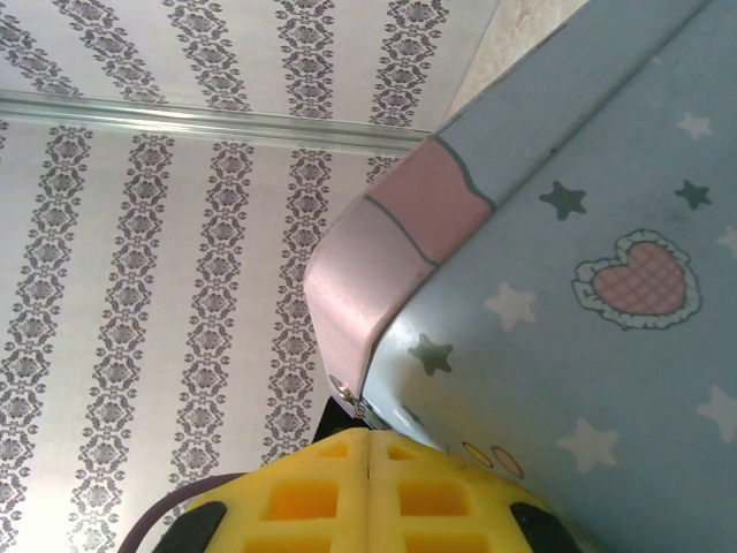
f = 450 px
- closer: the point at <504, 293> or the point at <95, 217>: the point at <504, 293>
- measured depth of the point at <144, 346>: 70.6 cm
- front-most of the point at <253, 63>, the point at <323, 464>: the point at <323, 464>
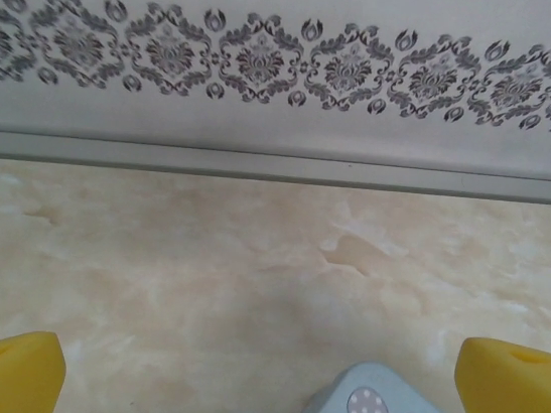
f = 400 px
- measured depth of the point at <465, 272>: 28.2 cm
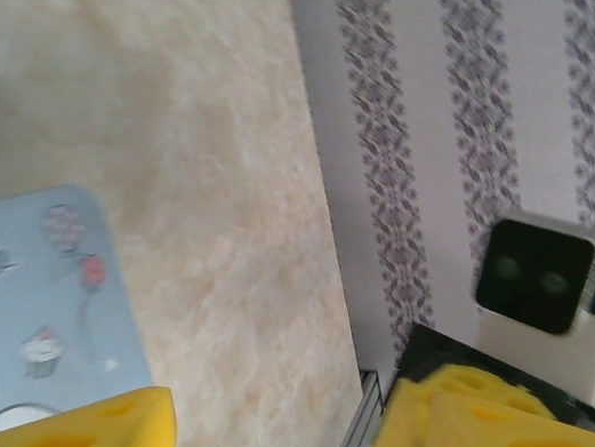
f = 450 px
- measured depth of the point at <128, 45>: 30.8 cm
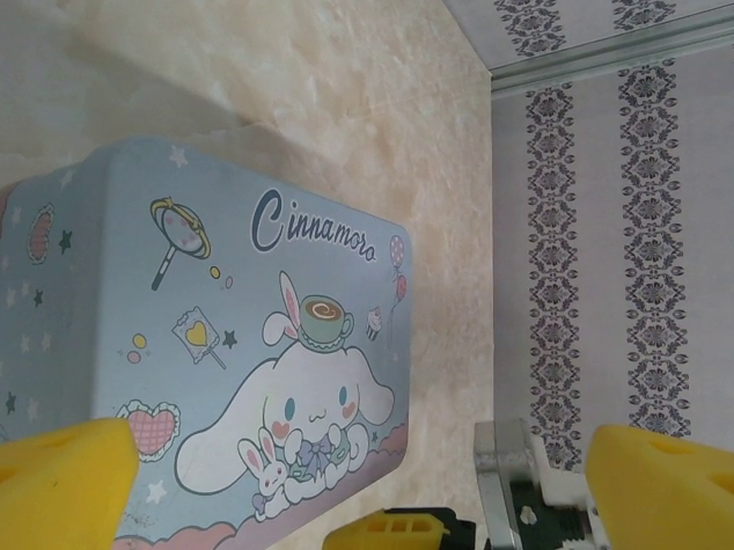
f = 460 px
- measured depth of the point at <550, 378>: 69.5 cm
